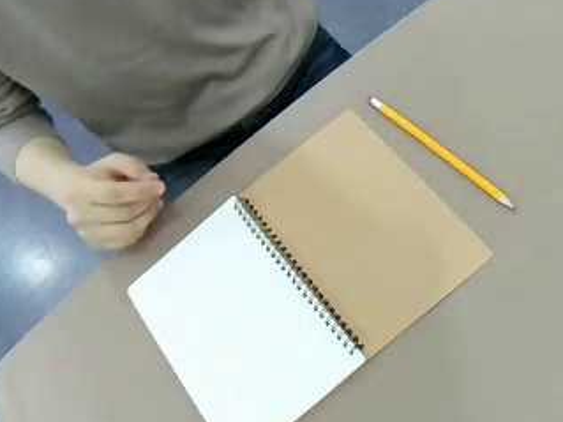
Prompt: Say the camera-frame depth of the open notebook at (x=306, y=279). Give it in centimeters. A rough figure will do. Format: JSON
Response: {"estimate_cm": 55}

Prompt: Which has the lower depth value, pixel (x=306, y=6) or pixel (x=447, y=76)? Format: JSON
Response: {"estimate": "pixel (x=447, y=76)"}

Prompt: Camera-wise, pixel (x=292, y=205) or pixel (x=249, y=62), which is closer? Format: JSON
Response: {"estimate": "pixel (x=292, y=205)"}

